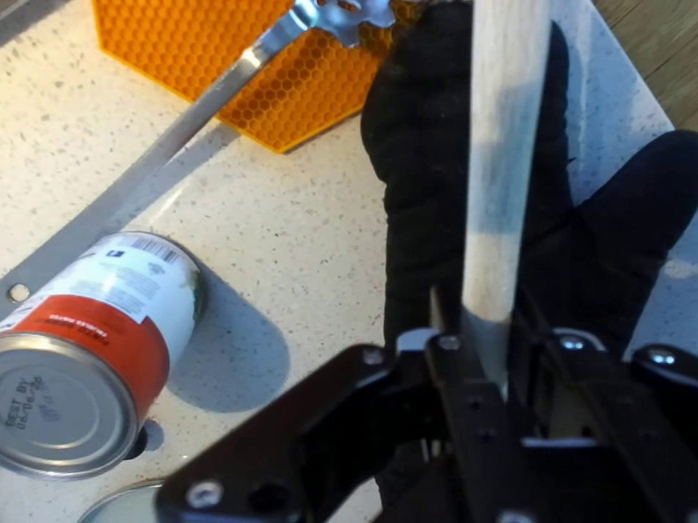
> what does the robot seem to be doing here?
holding or moving a kitchen utensil
> Ranking point 136,334 and the spot @ 503,160 by distance from the camera, which comes out farther?
point 136,334
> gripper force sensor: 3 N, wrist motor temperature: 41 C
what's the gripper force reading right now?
the gripper force sensor reads 3 N.
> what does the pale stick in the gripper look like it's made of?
it looks like it's made of wood.
> Point 508,173 further away than point 33,350? Write 1 for yes and 0 for no.
0
> Is point 159,216 at a shallower depth than the orange mat @ 171,43? Write 1 for yes and 0 for no.
0
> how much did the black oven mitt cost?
i can't tell what the mitt cost from a photo.
> How far does the camera sit from point 681,35, in millimeters? Number only.
1079
